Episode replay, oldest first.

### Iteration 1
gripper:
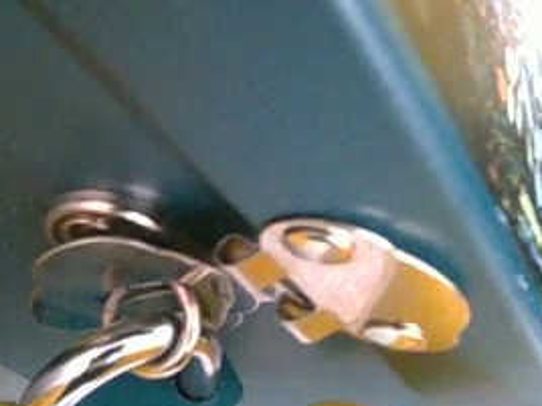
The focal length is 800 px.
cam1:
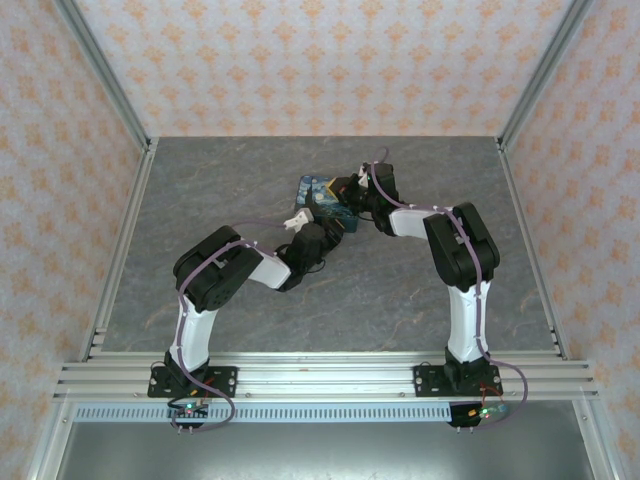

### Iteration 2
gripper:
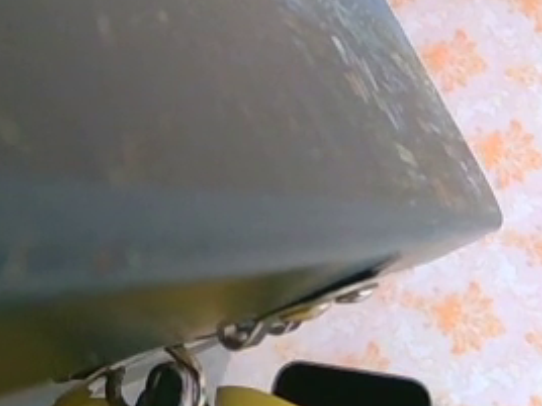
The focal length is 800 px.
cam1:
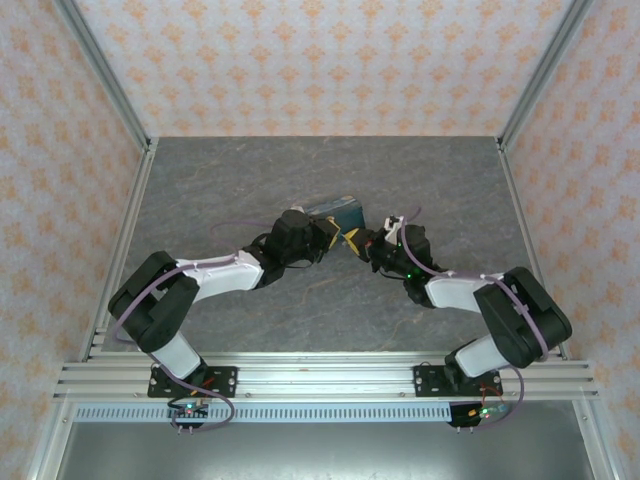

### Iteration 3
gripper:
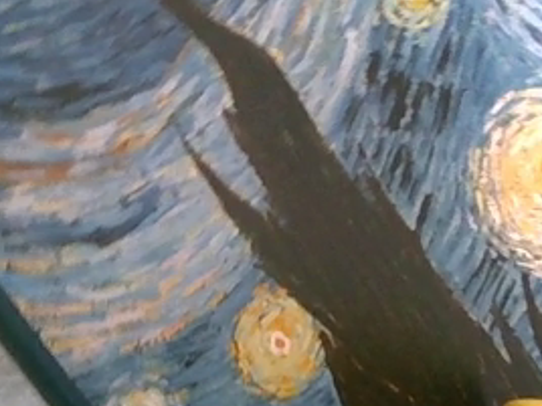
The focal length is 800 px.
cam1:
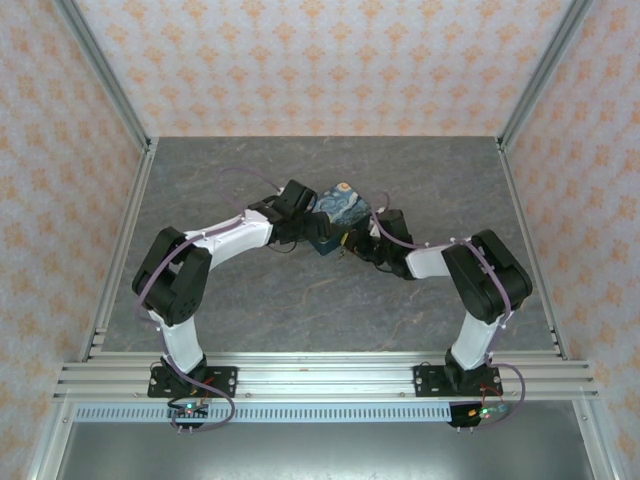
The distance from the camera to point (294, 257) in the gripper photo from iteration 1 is 7.3 centimetres.
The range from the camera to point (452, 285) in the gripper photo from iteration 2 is 67.4 centimetres.
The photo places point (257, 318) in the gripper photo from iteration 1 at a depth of 8.4 centimetres.
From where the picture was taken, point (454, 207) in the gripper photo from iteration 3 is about 10.9 centimetres away.
